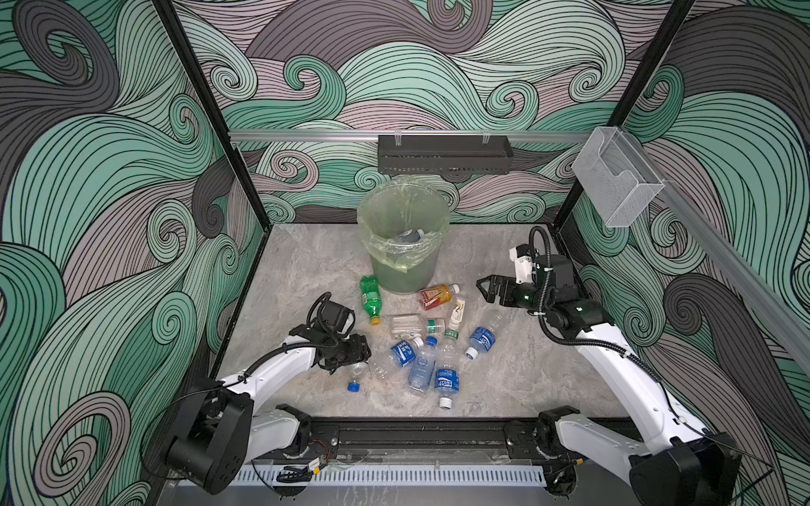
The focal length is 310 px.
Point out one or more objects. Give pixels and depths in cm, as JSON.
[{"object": "clear bottle green cap", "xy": [402, 325], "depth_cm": 94.7}, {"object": "green plastic bin liner", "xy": [401, 218], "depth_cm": 103.8}, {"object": "clear blue tinted bottle", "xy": [422, 369], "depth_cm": 81.4}, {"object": "red yellow tea bottle", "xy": [430, 298], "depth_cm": 95.6}, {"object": "grey mesh waste bin", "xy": [402, 220], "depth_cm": 104.4}, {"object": "green bottle yellow cap", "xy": [372, 302], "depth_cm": 94.6}]
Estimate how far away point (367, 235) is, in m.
0.821
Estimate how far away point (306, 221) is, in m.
1.276
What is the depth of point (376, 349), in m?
0.906
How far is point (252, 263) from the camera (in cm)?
117.3
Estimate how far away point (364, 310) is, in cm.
96.4
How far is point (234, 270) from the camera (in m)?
1.053
